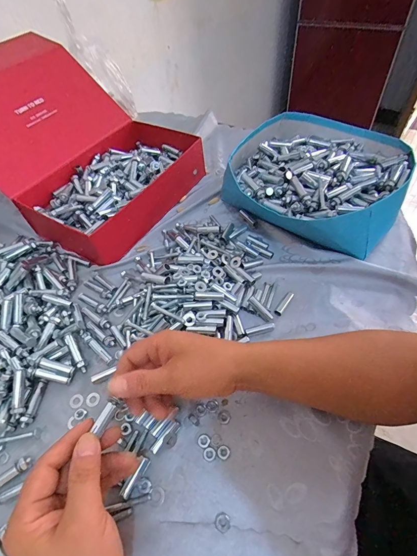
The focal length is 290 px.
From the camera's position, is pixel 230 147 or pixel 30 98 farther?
pixel 230 147

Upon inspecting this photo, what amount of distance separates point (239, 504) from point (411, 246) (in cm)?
45.3

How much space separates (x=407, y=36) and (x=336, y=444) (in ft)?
4.73

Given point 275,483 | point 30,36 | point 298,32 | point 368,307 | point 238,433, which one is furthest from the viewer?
point 298,32

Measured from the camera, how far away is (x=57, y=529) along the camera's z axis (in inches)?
8.03

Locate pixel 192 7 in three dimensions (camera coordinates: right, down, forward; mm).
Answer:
(-53, -944, 1062)

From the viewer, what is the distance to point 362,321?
38.4 centimetres

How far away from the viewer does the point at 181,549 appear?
0.868 ft

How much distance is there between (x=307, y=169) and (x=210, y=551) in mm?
495

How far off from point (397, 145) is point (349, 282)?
0.27 m

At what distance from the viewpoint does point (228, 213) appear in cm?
54.4

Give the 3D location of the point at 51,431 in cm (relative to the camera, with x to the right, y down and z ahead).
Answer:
(-18.0, 17.7, 33.8)

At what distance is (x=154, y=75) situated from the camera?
1070mm

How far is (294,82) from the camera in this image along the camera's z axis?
175.1 centimetres

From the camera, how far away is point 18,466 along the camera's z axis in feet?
1.01

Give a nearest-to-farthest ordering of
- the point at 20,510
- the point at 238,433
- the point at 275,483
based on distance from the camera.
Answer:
1. the point at 20,510
2. the point at 275,483
3. the point at 238,433

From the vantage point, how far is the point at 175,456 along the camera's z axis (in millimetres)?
311

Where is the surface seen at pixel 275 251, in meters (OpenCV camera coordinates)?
(0.111, -0.042, 0.485)

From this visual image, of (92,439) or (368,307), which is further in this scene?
(368,307)

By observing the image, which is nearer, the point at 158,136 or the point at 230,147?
the point at 158,136

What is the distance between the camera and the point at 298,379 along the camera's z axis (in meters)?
0.29

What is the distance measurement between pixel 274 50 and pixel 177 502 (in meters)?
2.08

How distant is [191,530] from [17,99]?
0.68m
